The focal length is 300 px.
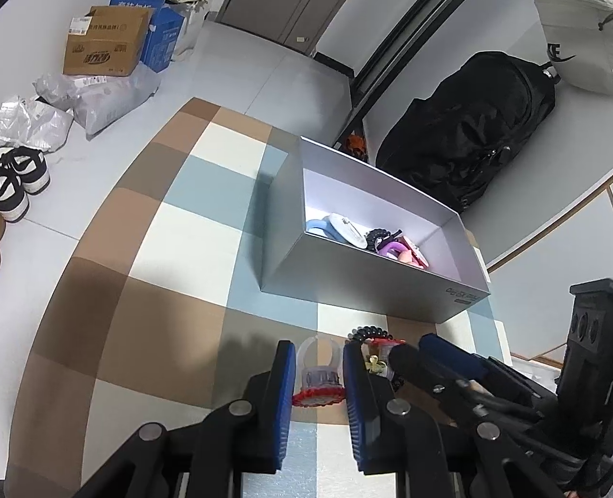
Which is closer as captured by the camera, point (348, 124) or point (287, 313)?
point (287, 313)

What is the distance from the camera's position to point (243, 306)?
17.7 centimetres

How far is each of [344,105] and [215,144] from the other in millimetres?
1660

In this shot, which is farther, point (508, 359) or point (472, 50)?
point (472, 50)

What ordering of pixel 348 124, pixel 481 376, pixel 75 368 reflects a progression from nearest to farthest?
pixel 75 368 < pixel 481 376 < pixel 348 124

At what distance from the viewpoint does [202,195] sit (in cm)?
21.1

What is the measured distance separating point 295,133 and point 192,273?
1130mm

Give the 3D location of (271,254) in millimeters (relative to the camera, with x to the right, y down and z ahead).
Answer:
(-22, 3, 187)

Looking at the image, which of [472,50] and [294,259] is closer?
[294,259]

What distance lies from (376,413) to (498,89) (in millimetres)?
570

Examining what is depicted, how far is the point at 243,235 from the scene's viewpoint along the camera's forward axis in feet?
0.687

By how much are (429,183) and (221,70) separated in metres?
1.255

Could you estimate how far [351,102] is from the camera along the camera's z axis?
176.5 cm

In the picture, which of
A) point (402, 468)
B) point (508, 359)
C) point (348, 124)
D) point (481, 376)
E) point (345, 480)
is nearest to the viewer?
point (402, 468)

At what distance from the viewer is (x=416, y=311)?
8.99 inches

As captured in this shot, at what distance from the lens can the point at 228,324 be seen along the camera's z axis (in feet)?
0.543

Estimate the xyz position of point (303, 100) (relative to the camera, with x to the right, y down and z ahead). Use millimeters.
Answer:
(-19, -791, 1436)

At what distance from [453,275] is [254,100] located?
1234 mm

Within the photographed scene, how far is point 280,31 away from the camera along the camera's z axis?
6.195 ft

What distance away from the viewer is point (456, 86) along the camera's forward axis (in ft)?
1.620

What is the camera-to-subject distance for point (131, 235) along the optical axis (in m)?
0.165

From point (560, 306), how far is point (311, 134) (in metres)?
1.151

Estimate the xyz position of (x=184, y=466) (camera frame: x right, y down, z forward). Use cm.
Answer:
(-3.4, 5.7, 5.8)
